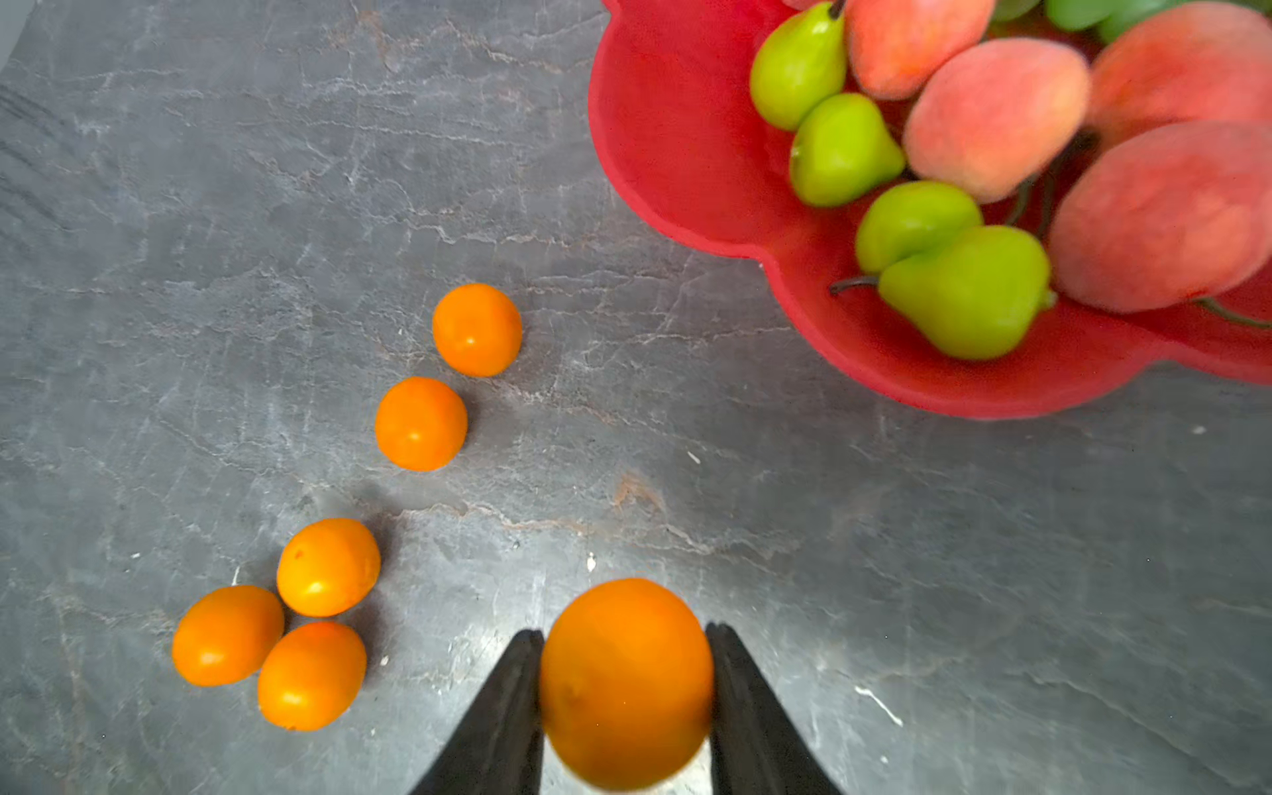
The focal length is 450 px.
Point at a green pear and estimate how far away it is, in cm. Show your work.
Pixel: (845, 153)
Endpoints: (815, 108), (861, 195)
Size in the image = sqrt((861 - 815)**2 + (195 - 108)**2) = 98 px
Physical size ~ 3.0 cm
Distance = focal length * physical size / size in the image = 450 * 3.0 / 98 = 13.8 cm
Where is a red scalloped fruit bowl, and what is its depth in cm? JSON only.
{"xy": [691, 153], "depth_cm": 14.8}
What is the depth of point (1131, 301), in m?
0.108
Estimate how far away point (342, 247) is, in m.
0.210
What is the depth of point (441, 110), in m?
0.209
